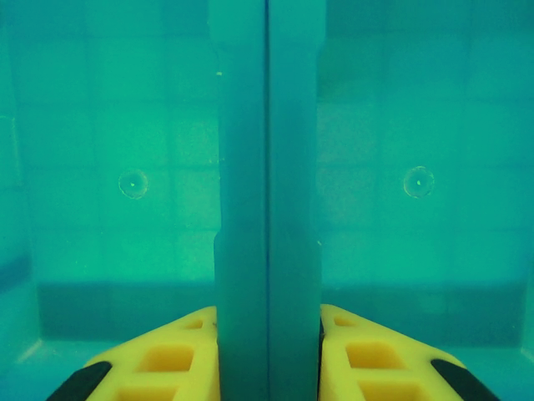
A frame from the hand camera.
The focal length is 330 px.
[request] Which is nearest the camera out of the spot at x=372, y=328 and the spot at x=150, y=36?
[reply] The spot at x=372, y=328
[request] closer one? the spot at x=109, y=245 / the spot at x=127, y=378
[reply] The spot at x=127, y=378
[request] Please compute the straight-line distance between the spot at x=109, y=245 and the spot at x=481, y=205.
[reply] About 19.0 cm
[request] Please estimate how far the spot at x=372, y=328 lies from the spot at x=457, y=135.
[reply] About 12.6 cm
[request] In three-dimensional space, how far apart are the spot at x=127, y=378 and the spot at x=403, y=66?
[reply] About 16.1 cm
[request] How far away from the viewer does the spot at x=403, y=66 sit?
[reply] About 15.2 cm
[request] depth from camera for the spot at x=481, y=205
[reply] About 16.2 cm
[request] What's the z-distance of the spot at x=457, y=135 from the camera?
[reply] About 15.7 cm
